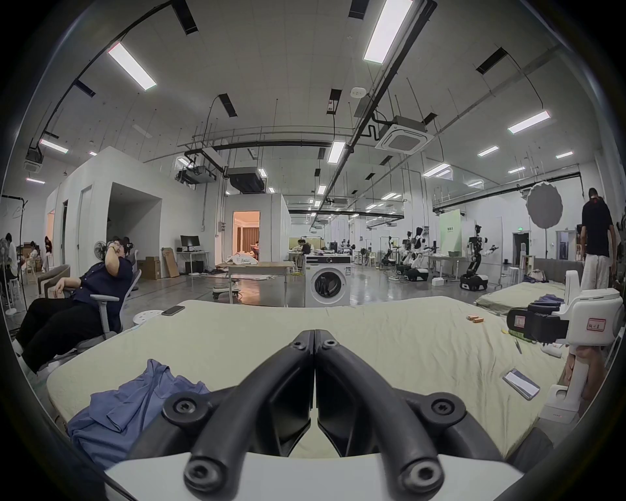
Would the spot at pixel 431,362 be more than 23 centimeters from the camera in this shot? Yes or no? -> Yes
I need to know: is the spot at pixel 348,324 nearer the camera than the spot at pixel 377,365 is? Yes or no? -> No
How far is the spot at pixel 377,365 located from the spot at pixel 175,356? -> approx 78.5 centimeters
What depth does the camera see the spot at pixel 167,350 at? -> Roughly 51.9 centimeters.
Check: the spot at pixel 257,351 nearer than 50 centimeters to camera? Yes or no? -> No
Camera distance of the spot at pixel 419,384? -> I'd say 44.7 centimeters.
How much distance lies between the spot at pixel 348,324 and the spot at pixel 257,351, point to point? -> The distance is about 58.3 centimeters.
Length of the straight line joining the spot at pixel 431,362 and the spot at pixel 419,384? -> I get 17.5 centimeters.
